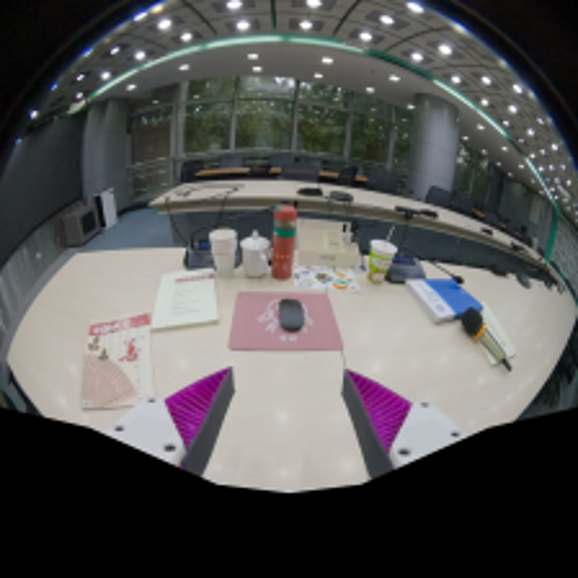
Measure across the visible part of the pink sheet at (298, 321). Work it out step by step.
Physical size ≈ 25.3 cm
Opposite edges: (233, 321), (334, 321)
Apparent size = 334 - 233 = 101 px
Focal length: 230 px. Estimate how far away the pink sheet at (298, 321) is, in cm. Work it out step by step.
Depth = focal length · physical size / apparent size = 230 · 25.3 / 101 = 57.6 cm
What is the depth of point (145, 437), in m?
0.062
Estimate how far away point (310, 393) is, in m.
0.396
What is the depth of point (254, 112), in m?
3.812
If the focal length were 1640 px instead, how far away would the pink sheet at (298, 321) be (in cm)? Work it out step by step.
Depth = focal length · physical size / apparent size = 1640 · 25.3 / 101 = 410.8 cm
